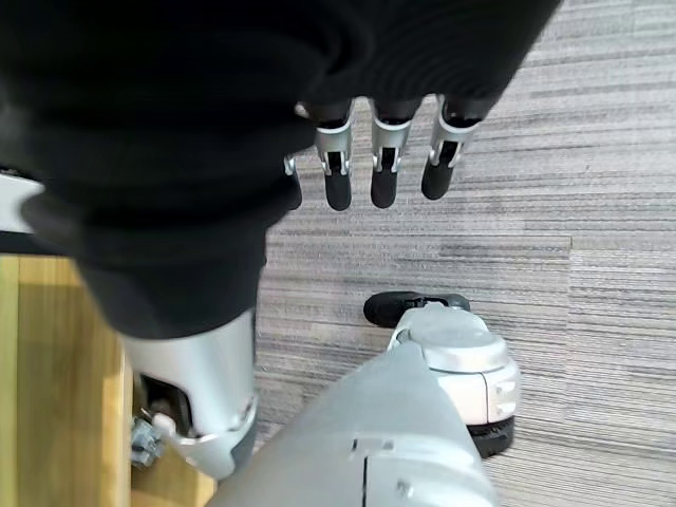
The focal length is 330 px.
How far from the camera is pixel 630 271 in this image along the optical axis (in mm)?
490

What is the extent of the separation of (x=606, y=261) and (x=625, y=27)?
0.354m

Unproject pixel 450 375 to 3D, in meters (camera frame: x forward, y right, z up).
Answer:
(0.268, 0.102, -0.085)

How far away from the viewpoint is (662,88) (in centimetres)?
47.6

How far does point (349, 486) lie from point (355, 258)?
52.1 cm

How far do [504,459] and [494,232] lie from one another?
1.200 feet

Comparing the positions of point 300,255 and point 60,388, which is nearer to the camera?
point 60,388

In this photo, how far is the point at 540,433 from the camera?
1.712 feet

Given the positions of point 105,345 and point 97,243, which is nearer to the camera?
point 97,243

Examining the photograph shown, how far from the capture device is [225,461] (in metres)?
0.076

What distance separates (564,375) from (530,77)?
0.470 metres

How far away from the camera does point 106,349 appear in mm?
438

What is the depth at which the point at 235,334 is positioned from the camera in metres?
0.065

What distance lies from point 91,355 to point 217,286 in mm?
497

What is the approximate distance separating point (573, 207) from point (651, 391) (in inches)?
11.40

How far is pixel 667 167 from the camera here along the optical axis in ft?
1.562

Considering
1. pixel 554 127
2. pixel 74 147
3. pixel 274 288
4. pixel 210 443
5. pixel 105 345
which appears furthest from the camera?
pixel 274 288

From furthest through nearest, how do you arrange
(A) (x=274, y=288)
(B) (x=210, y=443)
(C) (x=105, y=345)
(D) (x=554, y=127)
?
1. (A) (x=274, y=288)
2. (D) (x=554, y=127)
3. (C) (x=105, y=345)
4. (B) (x=210, y=443)

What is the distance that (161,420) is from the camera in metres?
0.066

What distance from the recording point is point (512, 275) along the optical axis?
53.6 centimetres

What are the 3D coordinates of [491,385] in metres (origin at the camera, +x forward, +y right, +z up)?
(0.262, 0.132, -0.091)

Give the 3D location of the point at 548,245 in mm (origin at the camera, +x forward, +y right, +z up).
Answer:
(522, 352, 37)

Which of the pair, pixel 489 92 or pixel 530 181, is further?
pixel 530 181
